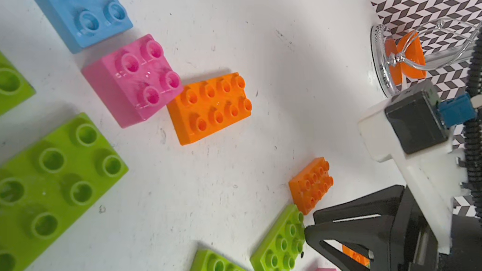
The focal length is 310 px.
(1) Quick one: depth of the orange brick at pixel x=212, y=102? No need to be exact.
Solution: 21 centimeters
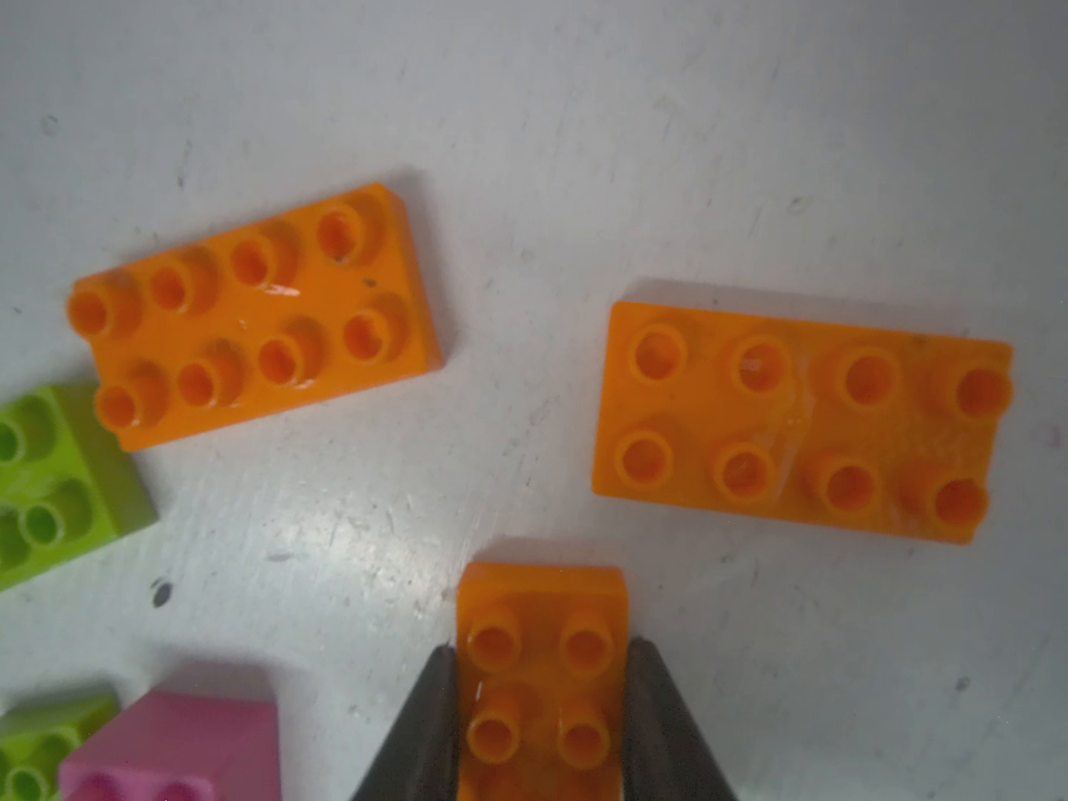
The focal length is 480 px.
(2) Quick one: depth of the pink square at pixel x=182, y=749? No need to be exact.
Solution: 9 centimeters
